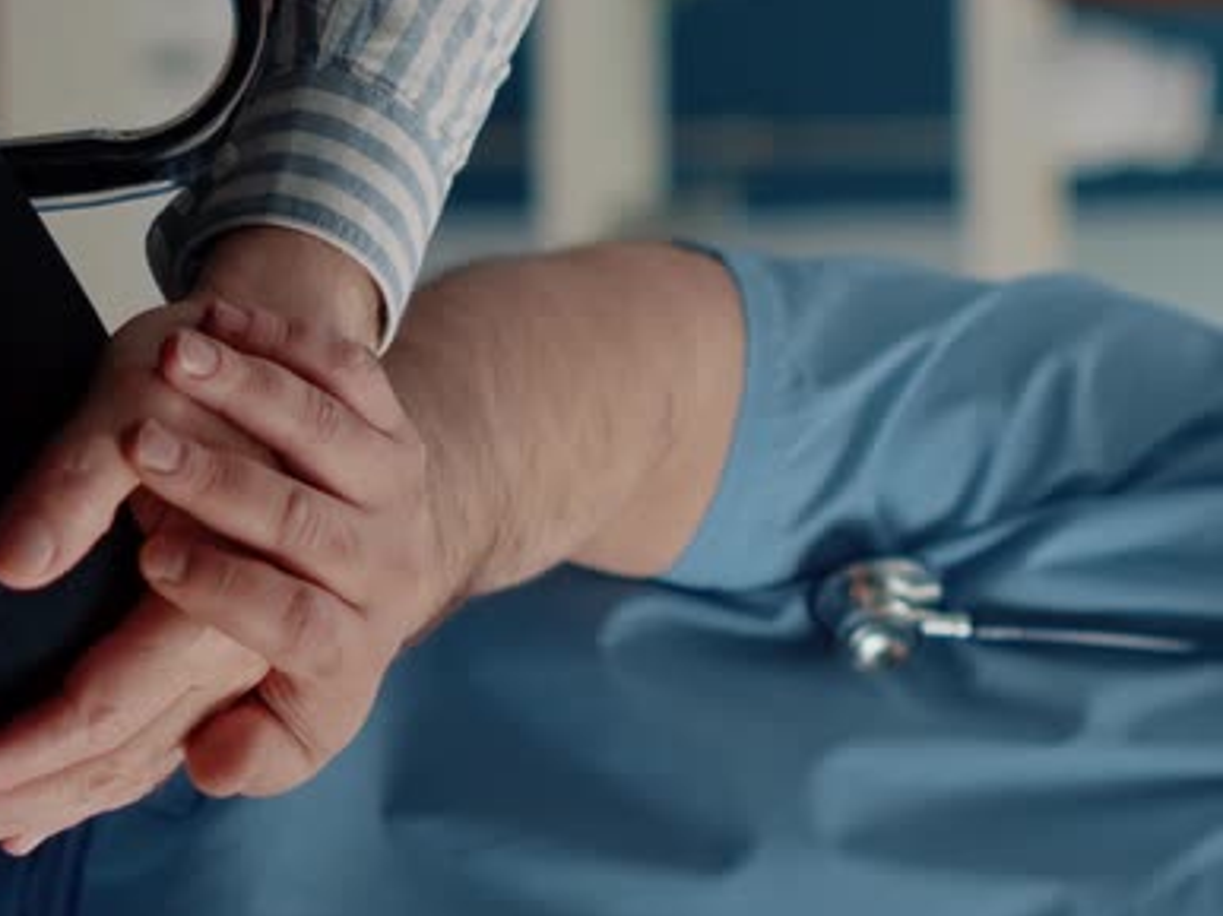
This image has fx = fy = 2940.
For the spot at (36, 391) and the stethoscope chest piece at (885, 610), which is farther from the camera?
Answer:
The stethoscope chest piece at (885, 610), it's more distant.
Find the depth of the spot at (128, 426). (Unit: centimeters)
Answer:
The depth is 71.2 cm.
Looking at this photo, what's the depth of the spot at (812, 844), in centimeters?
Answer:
It's roughly 96.9 cm from the lens.
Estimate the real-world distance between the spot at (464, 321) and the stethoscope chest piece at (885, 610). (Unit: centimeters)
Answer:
Around 19.8 cm.
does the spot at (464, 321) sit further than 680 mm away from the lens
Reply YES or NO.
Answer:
YES
